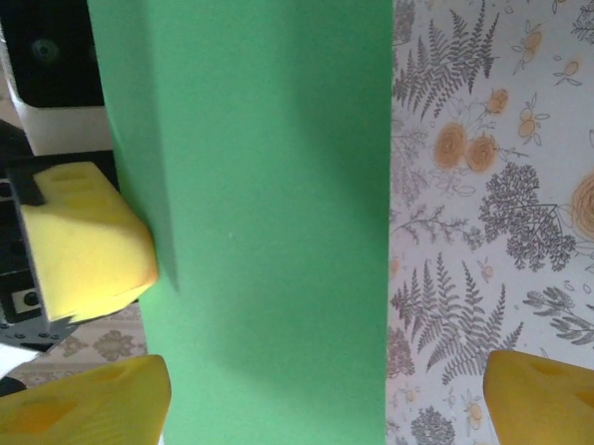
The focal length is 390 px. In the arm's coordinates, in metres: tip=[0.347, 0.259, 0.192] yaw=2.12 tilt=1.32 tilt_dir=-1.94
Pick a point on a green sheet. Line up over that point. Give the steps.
Green sheet: at (247, 92)
Where the gripper would land: (327, 370)
Offset right in the picture: about 0.035 m (measured in the arm's xy plane; from this camera angle, the point appears left of the landing spot)
Offset up in the picture: about 0.047 m
Picture right, in the arm's axes = (cos(yaw), sin(yaw)) = (cos(2.12), sin(2.12)) = (-0.522, 0.853)
Picture up, in the arm's axes = (-sin(yaw), cos(yaw)) = (-0.853, -0.522)
Move = offset right * picture right + offset up * picture up = 0.035 * (-0.522, 0.853) + 0.047 * (-0.853, -0.522) = (-0.058, 0.005) m
Goal = tip + move = (0.347, 0.259) + (-0.058, 0.005) = (0.289, 0.264) m
Distance to move = sqrt((-0.058)^2 + 0.005^2) = 0.058 m
Lined up to begin with (within 0.02 m)? 0.058 >= 0.02, so no
